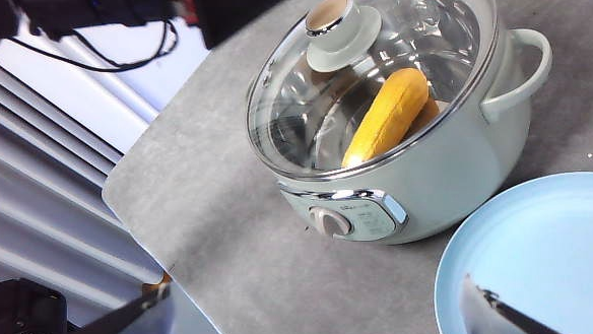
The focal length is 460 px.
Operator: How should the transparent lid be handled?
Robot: Lift it gently by its knob.
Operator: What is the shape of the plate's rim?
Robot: Round and curved
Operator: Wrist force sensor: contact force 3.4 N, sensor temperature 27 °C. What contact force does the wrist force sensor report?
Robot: The wrist force sensor reports a contact force of 3.4 N.
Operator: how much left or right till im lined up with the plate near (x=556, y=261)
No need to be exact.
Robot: About 0.19 metres to the right.
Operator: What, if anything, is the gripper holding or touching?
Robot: The gripper does not appear to be holding or touching anything.
